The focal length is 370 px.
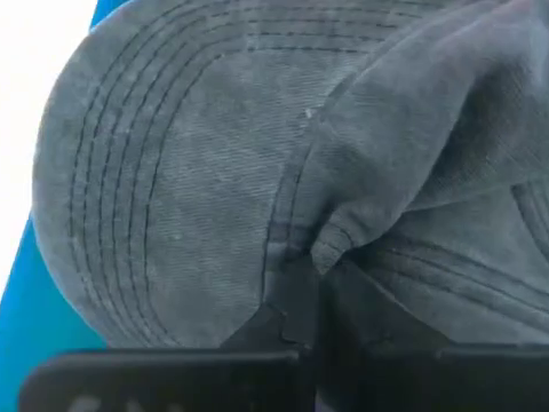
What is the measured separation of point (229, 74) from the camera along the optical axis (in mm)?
111

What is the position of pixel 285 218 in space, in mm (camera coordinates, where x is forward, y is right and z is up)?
(109, 3, -4)

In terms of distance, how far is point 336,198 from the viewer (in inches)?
4.27

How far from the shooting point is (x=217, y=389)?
3.5 cm

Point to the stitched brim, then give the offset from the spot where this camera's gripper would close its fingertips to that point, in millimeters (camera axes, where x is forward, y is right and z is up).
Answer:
(136, 195), offset (6, -55, 22)

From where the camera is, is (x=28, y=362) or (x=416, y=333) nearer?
(x=416, y=333)

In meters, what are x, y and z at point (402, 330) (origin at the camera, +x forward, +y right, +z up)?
(0.064, 0.022, -0.022)

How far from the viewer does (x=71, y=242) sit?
0.117 m

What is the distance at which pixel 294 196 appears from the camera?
0.354 ft

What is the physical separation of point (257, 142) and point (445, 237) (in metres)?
0.068

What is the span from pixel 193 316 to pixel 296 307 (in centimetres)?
6.0

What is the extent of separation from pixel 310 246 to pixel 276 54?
0.190 ft

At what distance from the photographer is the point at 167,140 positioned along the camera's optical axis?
113 millimetres

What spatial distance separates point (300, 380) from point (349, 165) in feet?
0.258

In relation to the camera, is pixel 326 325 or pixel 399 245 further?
pixel 399 245

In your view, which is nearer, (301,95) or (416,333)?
(416,333)

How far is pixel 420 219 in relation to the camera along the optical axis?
0.119 m

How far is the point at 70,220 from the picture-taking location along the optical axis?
11.6 cm
